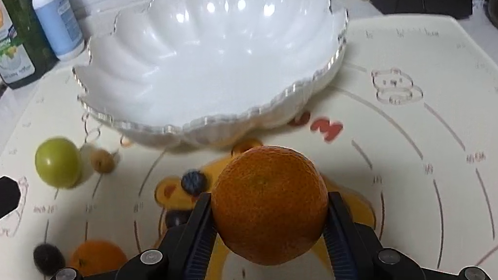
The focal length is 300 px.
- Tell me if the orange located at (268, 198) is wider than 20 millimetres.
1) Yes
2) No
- 1
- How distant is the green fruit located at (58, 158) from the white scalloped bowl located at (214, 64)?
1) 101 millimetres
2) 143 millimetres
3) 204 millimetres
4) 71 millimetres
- 3
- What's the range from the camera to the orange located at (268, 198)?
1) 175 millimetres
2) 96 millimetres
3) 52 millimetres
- 2
